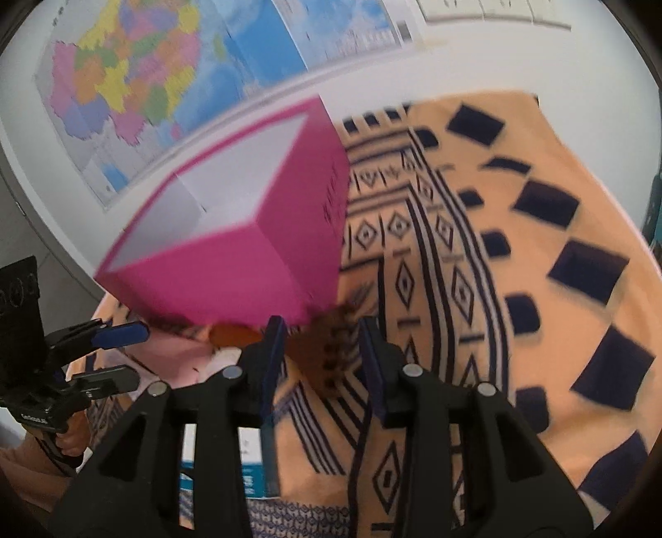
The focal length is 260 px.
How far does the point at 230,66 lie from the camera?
0.283m

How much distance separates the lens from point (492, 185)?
0.206 m

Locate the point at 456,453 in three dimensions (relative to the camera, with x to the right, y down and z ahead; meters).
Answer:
(0.070, 0.100, 0.088)

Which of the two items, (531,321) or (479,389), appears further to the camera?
(531,321)

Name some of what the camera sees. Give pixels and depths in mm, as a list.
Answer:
- map (166,75): 292 mm

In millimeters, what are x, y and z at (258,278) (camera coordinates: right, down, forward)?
(-38, 12, 152)

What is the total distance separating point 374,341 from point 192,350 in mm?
195

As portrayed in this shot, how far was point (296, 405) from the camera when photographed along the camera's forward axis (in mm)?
151

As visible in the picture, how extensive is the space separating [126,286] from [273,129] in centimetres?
26.4

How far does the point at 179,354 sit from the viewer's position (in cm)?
21.2

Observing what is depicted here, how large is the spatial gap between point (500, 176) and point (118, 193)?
840mm

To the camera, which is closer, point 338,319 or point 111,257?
point 338,319

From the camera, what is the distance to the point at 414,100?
282 millimetres

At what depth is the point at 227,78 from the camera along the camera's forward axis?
30.1 cm

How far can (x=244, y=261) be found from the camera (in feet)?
0.463

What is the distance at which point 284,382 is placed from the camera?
168 mm

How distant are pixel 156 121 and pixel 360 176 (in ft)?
1.346

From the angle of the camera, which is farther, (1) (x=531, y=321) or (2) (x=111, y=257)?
(2) (x=111, y=257)
